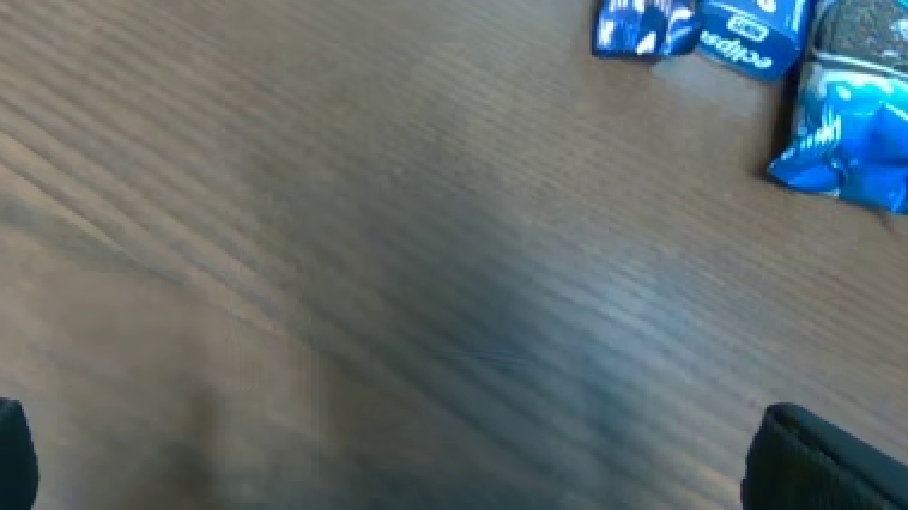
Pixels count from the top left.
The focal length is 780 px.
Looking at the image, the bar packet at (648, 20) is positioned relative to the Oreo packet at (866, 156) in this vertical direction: up.
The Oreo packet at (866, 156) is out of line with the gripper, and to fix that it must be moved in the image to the left.
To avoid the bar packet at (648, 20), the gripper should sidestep left.
